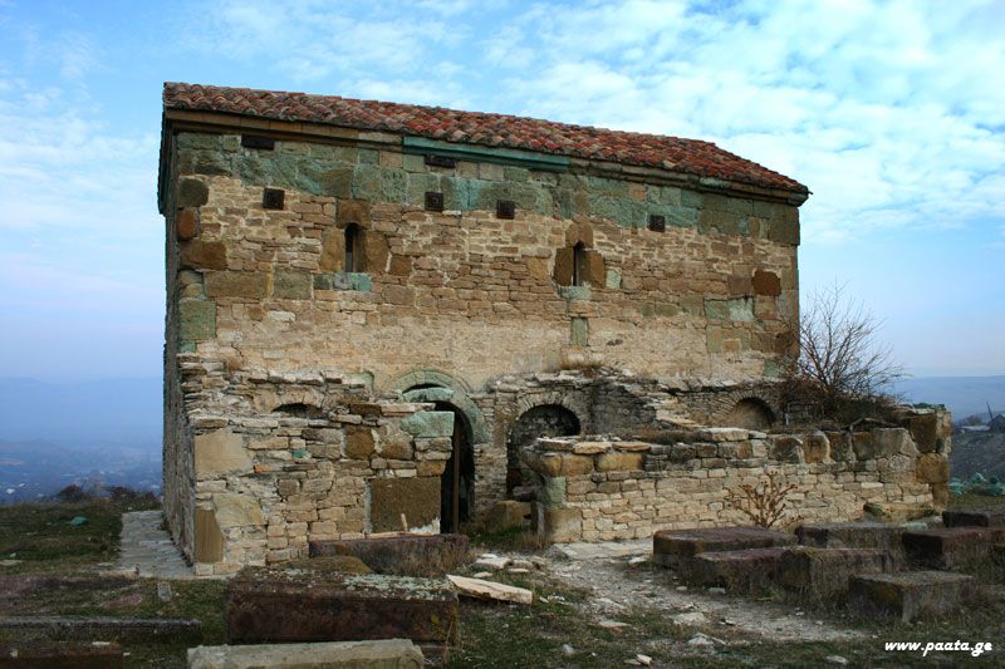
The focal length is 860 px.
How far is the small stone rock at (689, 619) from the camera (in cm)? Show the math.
Endpoints: (671, 618), (707, 618)
True span ≈ 26.3 cm
Span in the image = 707 - 671 = 36 px
Depth = focal length × true span / span in the image = 860 × 26.3 / 36 = 628.3 cm
